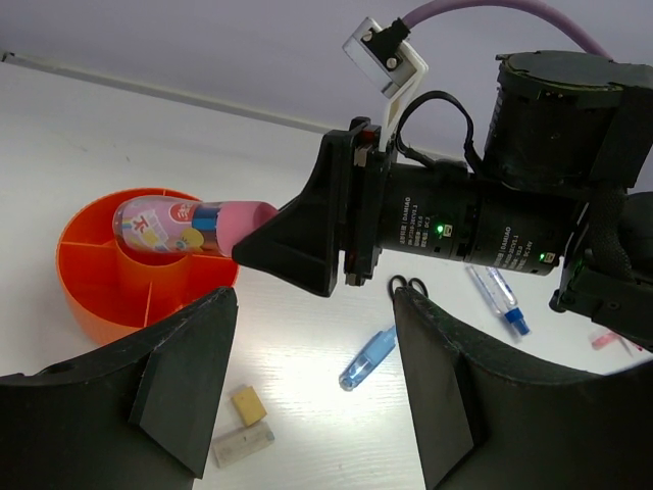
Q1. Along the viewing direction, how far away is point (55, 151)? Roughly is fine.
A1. approx. 47 cm

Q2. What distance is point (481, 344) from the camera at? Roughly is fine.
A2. approx. 9 cm

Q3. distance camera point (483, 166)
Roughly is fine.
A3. approx. 21 cm

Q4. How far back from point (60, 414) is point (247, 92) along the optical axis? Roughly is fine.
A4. approx. 59 cm

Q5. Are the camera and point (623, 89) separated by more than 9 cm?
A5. yes

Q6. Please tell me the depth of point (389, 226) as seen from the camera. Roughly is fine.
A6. approx. 24 cm

